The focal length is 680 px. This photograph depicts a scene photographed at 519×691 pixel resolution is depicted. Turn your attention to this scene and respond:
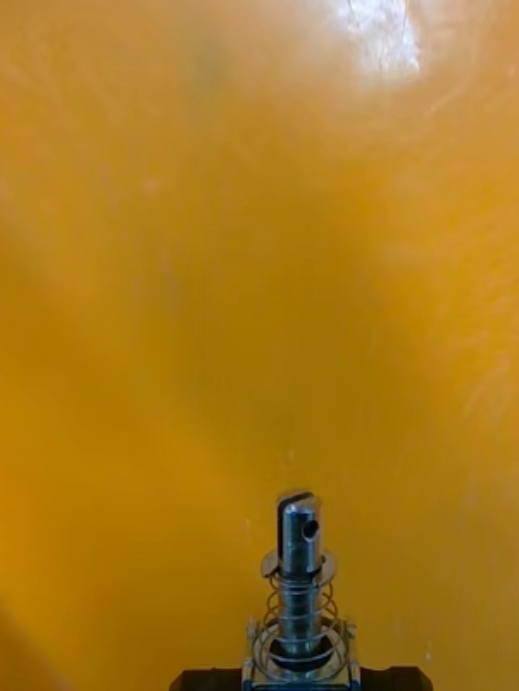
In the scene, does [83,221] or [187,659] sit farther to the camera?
[187,659]

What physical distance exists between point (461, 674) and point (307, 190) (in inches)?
4.47

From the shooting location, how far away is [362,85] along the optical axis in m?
0.12

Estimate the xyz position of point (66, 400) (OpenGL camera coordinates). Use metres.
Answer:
(-0.038, -0.011, -0.138)

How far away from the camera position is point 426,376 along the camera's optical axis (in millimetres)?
131

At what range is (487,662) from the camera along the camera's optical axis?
0.15 metres

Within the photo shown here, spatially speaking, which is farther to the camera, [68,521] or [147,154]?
[68,521]

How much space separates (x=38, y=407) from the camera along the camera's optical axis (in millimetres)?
138

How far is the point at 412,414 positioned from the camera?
13.3cm

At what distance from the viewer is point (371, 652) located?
150mm

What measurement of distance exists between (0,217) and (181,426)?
0.05 meters

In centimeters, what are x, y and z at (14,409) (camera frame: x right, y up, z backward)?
(-4.9, -1.3, -13.9)

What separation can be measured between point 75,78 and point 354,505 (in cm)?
9.7

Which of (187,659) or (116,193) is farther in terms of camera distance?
(187,659)

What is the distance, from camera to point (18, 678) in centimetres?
15.7

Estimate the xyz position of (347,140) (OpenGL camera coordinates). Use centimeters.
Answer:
(1.6, 3.6, -12.0)

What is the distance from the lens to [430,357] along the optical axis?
0.13 m

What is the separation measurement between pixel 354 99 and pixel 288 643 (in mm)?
89

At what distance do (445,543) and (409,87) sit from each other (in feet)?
0.30

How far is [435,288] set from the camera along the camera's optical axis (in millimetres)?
126

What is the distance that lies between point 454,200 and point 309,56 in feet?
0.12
